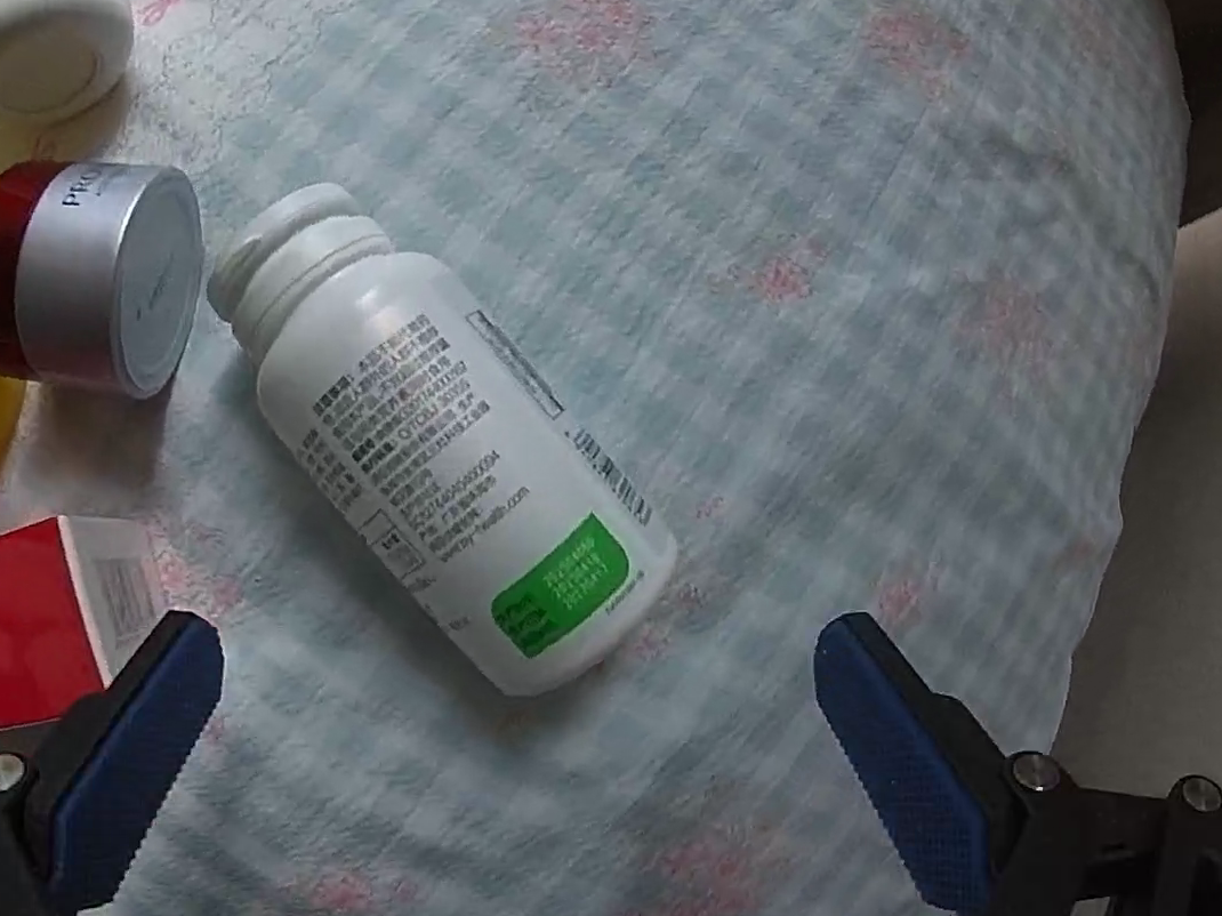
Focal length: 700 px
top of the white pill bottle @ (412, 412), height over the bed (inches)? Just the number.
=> 1.7
